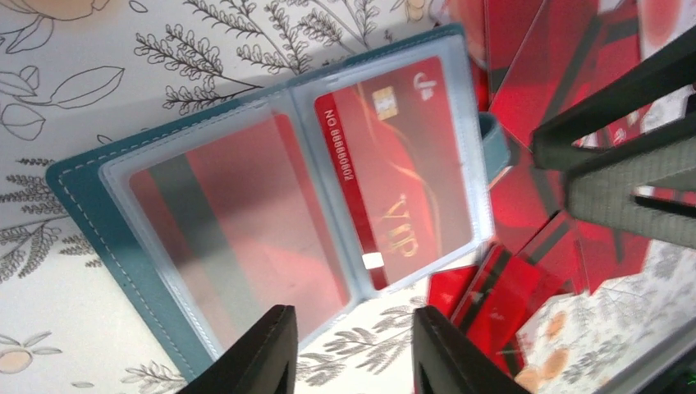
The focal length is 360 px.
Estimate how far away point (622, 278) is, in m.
0.299
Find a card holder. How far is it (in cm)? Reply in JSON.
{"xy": [208, 204], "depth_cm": 11.3}
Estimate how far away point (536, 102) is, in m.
0.191
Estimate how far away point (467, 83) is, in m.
0.146
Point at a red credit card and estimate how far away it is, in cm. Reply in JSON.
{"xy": [385, 116], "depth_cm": 13.3}
